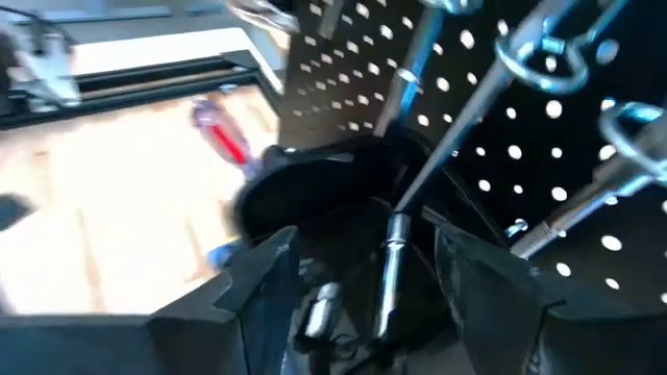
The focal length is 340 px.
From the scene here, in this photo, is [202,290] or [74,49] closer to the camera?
[202,290]

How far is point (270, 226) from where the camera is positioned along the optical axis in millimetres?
171

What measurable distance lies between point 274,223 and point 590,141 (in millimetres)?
141

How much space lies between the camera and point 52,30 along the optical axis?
1.897 ft

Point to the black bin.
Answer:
(334, 207)

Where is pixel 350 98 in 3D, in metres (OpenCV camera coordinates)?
(0.014, -0.065, 0.252)

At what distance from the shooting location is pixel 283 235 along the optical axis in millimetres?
97

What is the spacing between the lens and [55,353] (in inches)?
1.37

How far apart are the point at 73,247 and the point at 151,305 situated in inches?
4.79

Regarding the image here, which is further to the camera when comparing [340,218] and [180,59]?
[180,59]

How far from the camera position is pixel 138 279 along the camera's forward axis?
0.386 m

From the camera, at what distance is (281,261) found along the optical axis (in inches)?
3.30

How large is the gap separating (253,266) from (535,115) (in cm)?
13.2

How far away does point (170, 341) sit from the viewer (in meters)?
0.037

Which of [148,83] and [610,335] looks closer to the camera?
[610,335]

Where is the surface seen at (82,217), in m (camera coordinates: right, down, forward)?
(-0.310, 0.040, 0.418)

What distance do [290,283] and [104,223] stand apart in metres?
0.423

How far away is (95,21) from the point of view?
1.796 metres
